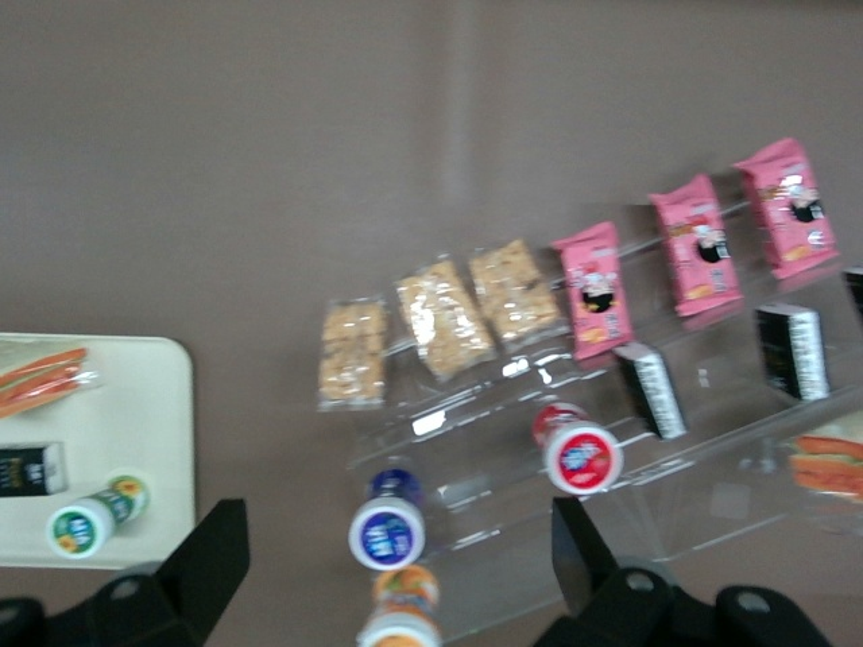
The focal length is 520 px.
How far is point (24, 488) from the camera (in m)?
0.554
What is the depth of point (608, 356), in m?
0.491
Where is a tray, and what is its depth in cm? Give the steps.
Location: (115, 427)
Endpoints: (97, 336), (97, 568)
Apparent size = 568 - 336 = 232 px
Physical size ~ 26.8 cm
Distance from the camera = focal length * physical size / apparent size = 520 * 26.8 / 232 = 60.1 cm
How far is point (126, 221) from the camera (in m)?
0.555
